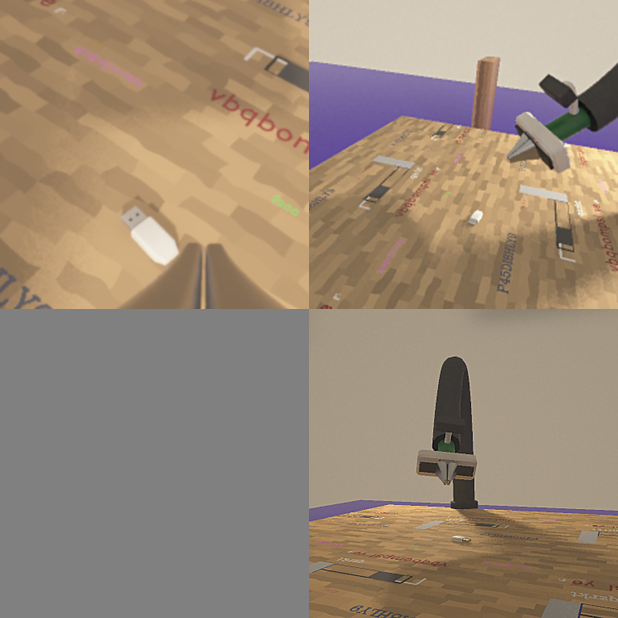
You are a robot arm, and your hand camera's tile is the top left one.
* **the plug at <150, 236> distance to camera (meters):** 0.23
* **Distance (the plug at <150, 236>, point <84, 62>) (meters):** 0.17
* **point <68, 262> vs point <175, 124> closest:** point <68, 262>
